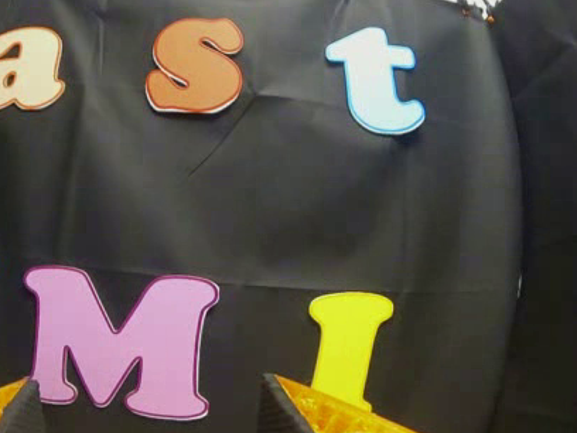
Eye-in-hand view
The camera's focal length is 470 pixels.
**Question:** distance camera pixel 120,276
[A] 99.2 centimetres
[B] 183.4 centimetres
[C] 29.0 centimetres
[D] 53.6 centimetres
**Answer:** D

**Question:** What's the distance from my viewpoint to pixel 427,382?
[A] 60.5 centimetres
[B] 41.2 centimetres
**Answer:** A

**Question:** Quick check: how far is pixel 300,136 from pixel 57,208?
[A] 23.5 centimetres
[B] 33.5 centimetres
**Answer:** B

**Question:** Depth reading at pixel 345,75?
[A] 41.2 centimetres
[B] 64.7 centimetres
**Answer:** B

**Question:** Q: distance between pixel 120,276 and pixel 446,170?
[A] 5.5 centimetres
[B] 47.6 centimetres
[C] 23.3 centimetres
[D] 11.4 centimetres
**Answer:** B

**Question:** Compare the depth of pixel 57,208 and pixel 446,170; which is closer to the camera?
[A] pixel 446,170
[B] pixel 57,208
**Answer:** B

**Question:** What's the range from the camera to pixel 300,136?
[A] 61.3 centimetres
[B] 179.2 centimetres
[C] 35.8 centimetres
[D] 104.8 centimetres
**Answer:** A

